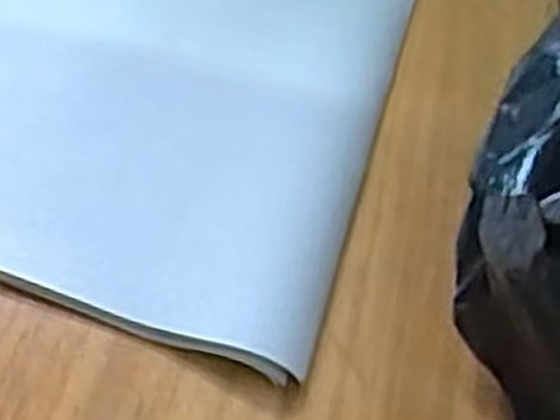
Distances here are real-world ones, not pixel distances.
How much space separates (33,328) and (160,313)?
1.70 inches

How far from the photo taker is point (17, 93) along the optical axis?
0.41 m

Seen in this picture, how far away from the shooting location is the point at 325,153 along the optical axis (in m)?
0.42

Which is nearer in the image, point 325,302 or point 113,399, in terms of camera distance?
point 113,399

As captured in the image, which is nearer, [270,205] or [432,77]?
[270,205]

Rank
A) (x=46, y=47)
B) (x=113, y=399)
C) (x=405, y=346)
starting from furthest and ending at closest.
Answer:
(x=46, y=47), (x=405, y=346), (x=113, y=399)

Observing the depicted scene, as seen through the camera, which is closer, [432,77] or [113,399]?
[113,399]

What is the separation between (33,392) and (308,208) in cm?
13.1

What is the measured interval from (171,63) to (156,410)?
0.17 m

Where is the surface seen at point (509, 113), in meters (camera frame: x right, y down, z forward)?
(0.076, -0.033, 0.357)

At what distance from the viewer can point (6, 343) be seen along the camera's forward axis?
32.8 centimetres

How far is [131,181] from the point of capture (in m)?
0.39

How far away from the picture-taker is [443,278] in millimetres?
384

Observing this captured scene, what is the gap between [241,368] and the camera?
0.34 meters

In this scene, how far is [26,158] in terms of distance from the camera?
0.38 meters

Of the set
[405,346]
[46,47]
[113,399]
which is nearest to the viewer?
[113,399]

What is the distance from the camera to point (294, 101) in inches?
17.03

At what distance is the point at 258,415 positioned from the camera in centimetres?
33.1

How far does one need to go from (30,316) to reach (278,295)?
3.45 inches

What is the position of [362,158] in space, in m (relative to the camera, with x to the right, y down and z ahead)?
(0.033, -0.022, 0.429)

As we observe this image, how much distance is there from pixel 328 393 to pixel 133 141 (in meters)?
0.13

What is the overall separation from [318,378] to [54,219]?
0.354ft

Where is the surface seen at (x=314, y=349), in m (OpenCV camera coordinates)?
(0.010, 0.047, 0.357)
